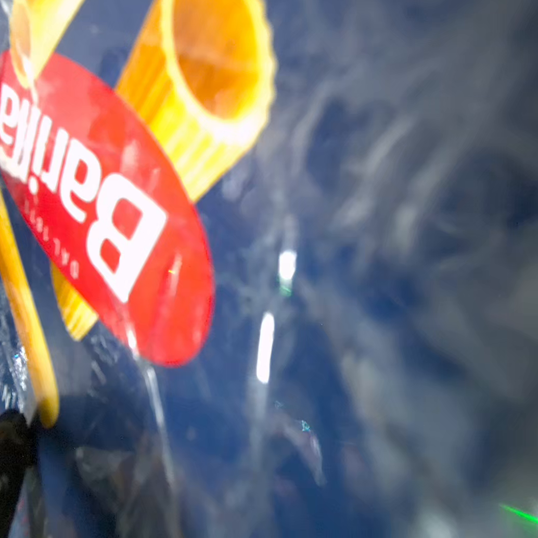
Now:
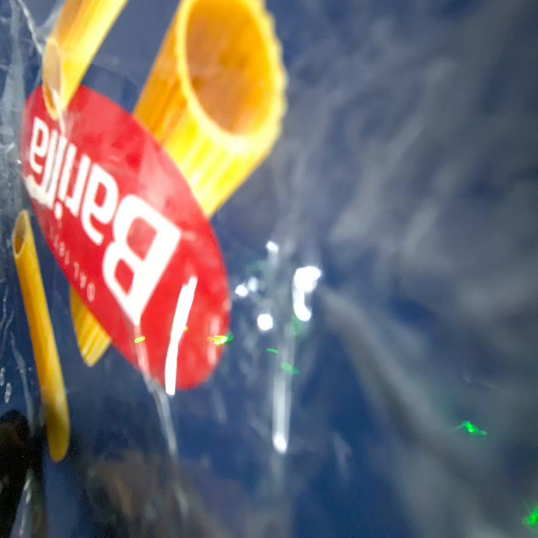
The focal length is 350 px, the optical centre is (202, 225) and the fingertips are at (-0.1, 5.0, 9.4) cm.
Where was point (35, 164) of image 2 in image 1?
[5, 134]
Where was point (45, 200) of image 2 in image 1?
[18, 173]
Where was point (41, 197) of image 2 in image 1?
[14, 170]
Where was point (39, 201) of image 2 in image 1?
[11, 174]
